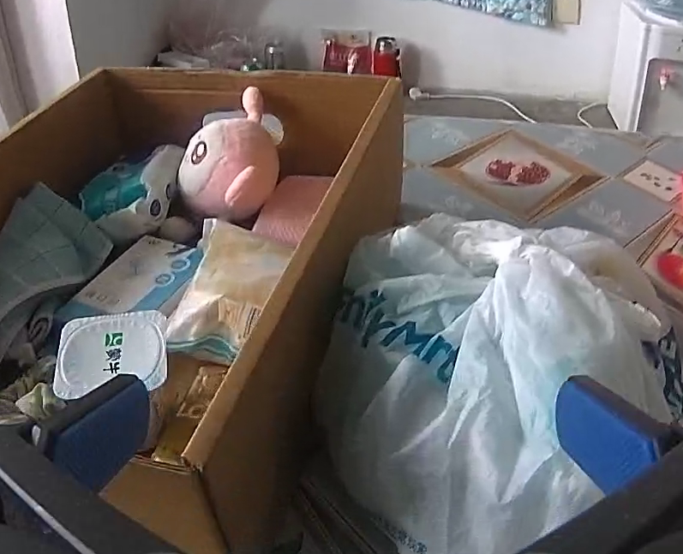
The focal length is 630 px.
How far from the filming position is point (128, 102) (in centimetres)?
56.6

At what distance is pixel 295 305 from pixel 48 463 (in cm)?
22.2

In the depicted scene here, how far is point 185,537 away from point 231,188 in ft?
0.904

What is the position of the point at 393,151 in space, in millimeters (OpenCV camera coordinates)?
(41, -98, 495)

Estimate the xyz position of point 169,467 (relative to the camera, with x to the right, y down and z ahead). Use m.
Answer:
(-0.062, 0.069, 0.220)

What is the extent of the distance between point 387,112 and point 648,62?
54.87 inches

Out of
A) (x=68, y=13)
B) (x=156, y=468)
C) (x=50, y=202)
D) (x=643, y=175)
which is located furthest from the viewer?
(x=68, y=13)

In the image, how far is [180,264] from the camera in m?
0.456

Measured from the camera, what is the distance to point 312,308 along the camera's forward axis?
1.050 ft

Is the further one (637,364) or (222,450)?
(637,364)

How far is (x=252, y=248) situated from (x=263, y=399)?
18.7 cm

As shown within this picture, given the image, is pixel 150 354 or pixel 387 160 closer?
pixel 150 354

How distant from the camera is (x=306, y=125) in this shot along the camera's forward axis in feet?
1.737

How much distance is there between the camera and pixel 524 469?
0.244 m

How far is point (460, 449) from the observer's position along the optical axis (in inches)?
10.06

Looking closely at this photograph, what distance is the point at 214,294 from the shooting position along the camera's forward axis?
1.296 feet

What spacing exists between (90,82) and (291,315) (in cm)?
37.3

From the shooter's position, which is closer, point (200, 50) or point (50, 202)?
point (50, 202)

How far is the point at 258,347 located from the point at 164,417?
113mm

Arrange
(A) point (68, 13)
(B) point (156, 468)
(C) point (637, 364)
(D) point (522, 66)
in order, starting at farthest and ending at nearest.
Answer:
(D) point (522, 66)
(A) point (68, 13)
(C) point (637, 364)
(B) point (156, 468)

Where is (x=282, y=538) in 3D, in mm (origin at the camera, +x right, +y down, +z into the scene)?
(-31, 137, 316)

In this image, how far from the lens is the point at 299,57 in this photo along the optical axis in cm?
206.5

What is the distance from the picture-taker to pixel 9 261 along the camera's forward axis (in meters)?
0.422
